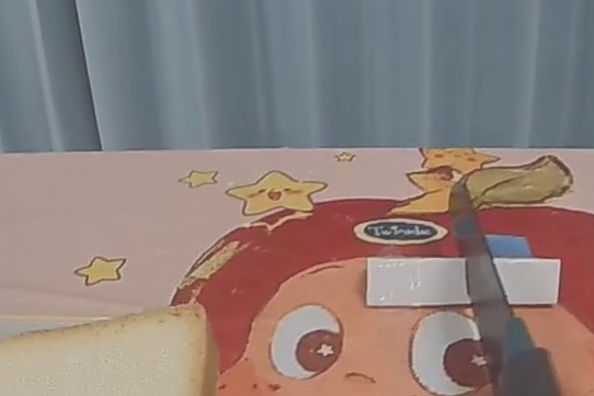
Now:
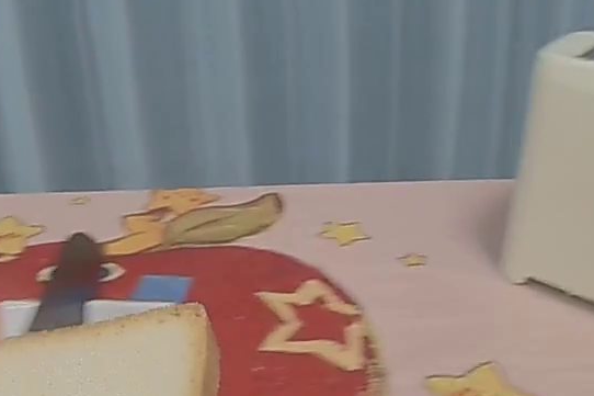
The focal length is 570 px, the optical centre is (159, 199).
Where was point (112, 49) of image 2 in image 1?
[292, 8]
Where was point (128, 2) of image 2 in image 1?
out of view
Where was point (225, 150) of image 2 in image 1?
[401, 116]
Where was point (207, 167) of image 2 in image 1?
[384, 134]
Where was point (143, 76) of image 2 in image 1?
[324, 36]
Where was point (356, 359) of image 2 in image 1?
out of view
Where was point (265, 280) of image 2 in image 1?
out of view
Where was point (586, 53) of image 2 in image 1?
out of view
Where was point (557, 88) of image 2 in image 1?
out of view
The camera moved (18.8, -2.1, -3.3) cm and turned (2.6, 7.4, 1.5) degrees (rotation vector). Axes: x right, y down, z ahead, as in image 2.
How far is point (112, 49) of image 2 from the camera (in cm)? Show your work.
Match in image 1: (292, 8)
Lens distortion: too large to triangulate
Depth by eye ≈ 103.8 cm
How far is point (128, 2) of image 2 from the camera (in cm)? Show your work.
Match in image 1: out of view, so can't triangulate
Depth by eye ≈ 98.6 cm
